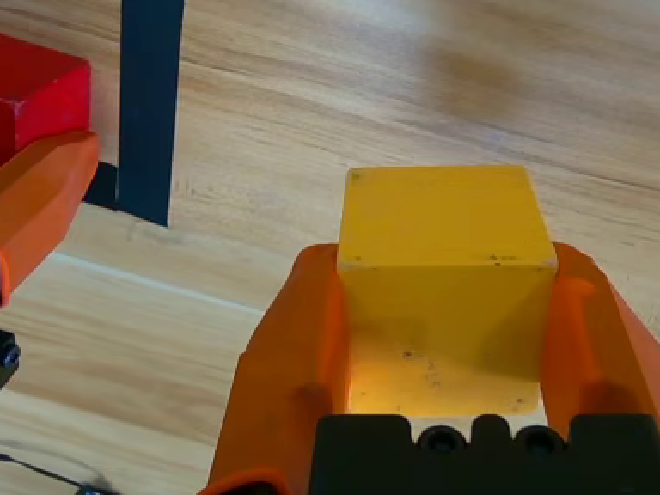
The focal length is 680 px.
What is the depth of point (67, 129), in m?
0.22
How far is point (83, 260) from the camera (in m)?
0.27
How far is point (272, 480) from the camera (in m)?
0.09
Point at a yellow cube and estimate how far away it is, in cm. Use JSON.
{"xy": [446, 255], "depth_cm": 12.8}
